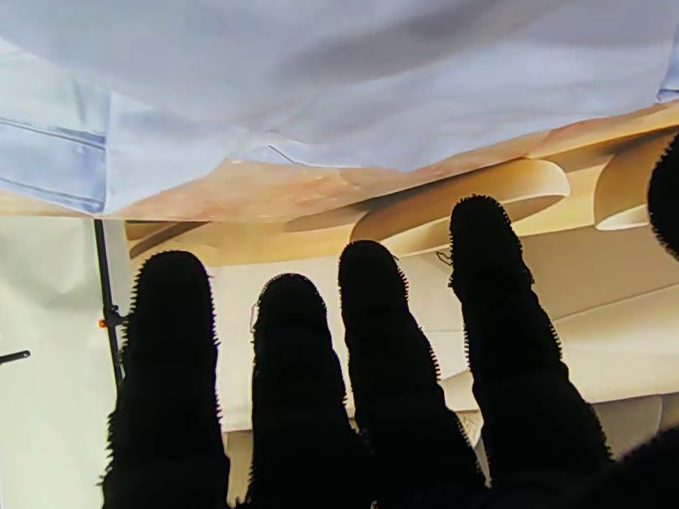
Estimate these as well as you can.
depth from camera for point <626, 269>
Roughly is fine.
Looks like 37 cm.
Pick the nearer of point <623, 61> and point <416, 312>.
That would be point <623, 61>.
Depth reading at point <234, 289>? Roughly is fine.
57 cm or so.
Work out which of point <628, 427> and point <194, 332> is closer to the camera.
Point <194, 332> is closer to the camera.
